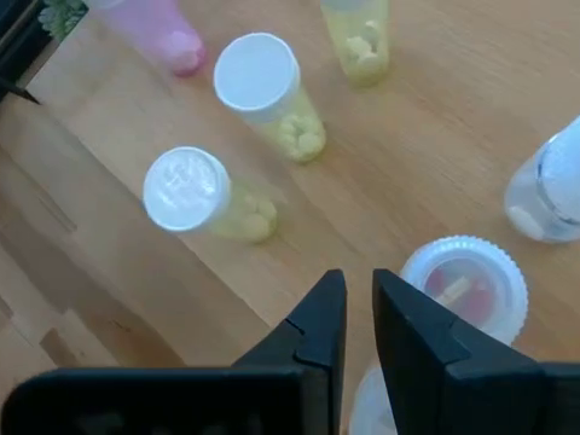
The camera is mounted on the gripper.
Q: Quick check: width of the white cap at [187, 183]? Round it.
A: About 0.03 metres.
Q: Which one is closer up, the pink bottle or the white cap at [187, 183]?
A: The white cap.
